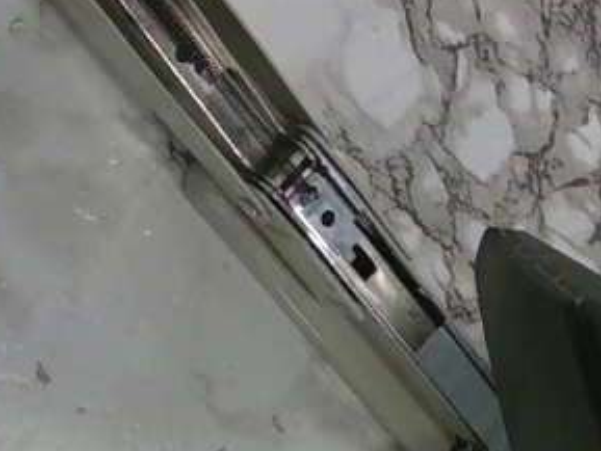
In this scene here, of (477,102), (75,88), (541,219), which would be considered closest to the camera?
(75,88)

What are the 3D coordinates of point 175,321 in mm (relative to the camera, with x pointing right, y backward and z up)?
(-31, -226, -23)

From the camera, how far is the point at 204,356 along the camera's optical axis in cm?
23.3

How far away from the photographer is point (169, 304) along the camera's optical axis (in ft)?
0.73

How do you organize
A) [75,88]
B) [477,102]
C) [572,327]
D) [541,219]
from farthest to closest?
1. [541,219]
2. [477,102]
3. [75,88]
4. [572,327]

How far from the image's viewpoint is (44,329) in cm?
20.8

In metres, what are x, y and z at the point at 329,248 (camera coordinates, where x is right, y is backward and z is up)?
(0.007, -0.214, -0.005)

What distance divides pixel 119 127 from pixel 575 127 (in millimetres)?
151

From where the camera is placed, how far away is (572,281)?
11.9cm

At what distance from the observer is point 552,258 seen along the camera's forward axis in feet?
0.42

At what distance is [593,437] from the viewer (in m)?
0.10

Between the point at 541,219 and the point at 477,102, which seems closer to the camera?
the point at 477,102

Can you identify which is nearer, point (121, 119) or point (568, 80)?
point (121, 119)

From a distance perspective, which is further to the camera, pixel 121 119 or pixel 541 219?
pixel 541 219

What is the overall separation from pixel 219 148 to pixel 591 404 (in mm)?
112

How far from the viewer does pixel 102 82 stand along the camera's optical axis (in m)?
0.20

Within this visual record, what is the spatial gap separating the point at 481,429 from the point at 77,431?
4.20 inches

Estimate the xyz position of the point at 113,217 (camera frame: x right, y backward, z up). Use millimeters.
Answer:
(-44, -210, 2)

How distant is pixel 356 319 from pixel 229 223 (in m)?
0.04

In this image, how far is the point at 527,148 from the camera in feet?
0.91

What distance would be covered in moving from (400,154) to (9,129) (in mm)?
108

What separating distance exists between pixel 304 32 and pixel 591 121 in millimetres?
113

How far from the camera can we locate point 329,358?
253 mm
